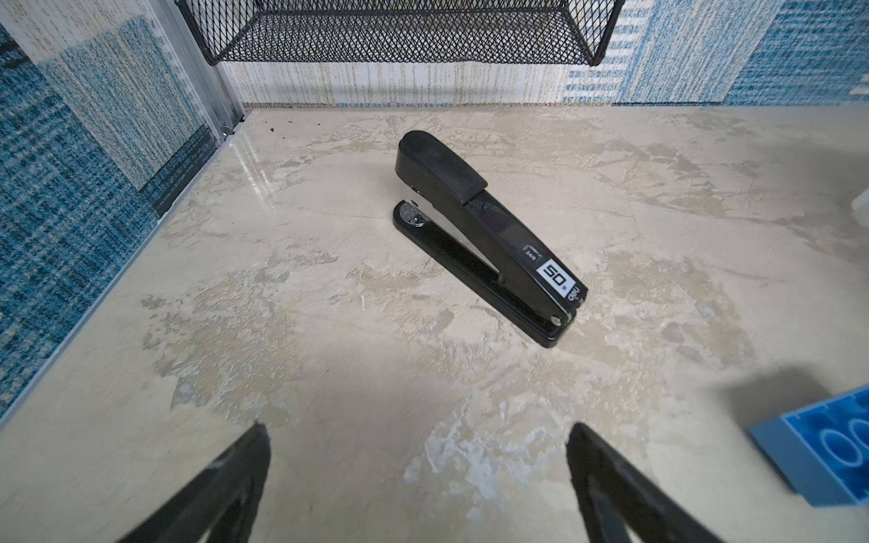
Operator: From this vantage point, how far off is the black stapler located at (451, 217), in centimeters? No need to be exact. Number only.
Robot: 19
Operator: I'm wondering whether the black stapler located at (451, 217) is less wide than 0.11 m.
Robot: Yes.
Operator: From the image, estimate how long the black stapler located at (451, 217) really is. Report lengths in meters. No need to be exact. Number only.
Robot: 0.14
